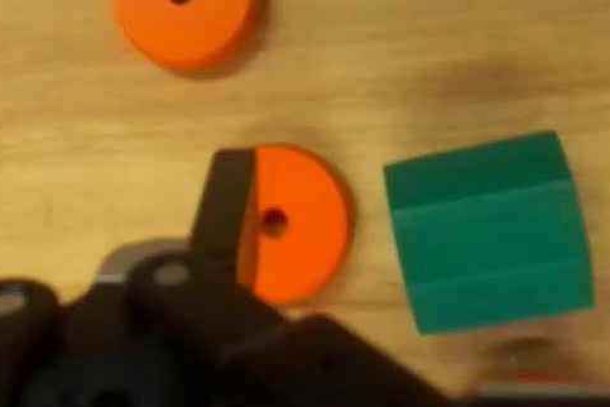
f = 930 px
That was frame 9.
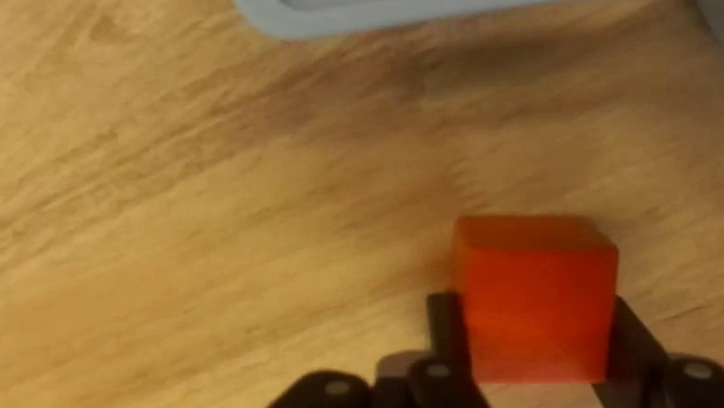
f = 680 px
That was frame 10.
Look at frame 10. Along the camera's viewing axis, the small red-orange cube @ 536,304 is 15.0 centimeters out.
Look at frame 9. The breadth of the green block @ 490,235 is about 3.8 centimeters.
